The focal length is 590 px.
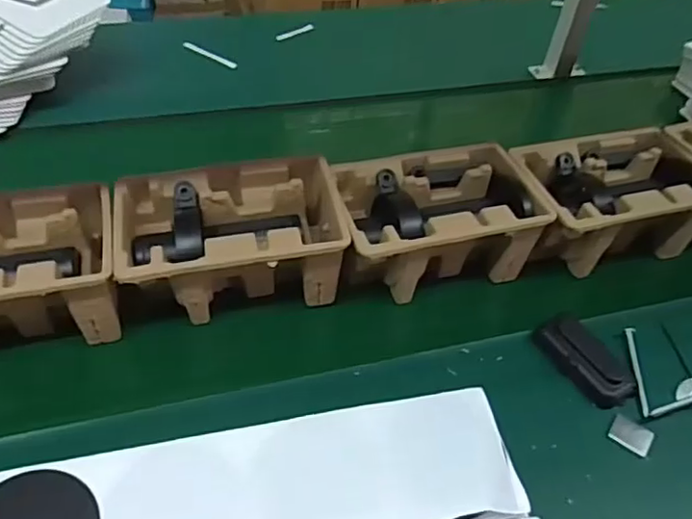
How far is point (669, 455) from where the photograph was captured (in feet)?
1.82

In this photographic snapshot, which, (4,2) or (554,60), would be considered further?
(554,60)

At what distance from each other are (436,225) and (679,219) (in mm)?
321

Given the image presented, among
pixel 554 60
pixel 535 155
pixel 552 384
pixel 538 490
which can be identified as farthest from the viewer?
pixel 554 60

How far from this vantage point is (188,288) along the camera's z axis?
0.58 meters

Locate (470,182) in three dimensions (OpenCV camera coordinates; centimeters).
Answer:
(14.5, -9.0, 69.2)

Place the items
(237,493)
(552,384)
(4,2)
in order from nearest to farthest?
1. (237,493)
2. (552,384)
3. (4,2)

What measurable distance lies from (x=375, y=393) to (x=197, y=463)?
0.21m

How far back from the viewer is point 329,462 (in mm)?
468

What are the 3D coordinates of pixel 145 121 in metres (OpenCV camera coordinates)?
(-0.349, -0.239, 1.028)

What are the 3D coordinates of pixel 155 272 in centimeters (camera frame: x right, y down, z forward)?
(-17.9, 1.2, 55.1)

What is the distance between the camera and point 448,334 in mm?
725

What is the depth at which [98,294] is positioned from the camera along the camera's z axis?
21.55 inches

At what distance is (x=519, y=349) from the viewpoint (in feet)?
2.05

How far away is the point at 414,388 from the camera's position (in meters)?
0.61

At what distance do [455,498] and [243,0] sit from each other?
7.351ft

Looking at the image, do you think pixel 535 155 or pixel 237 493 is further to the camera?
pixel 535 155

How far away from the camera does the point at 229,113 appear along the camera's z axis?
1.07 metres

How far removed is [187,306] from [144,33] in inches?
26.40

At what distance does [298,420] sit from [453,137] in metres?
0.92

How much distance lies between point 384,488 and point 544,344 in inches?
10.29

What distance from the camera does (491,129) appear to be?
3.997ft
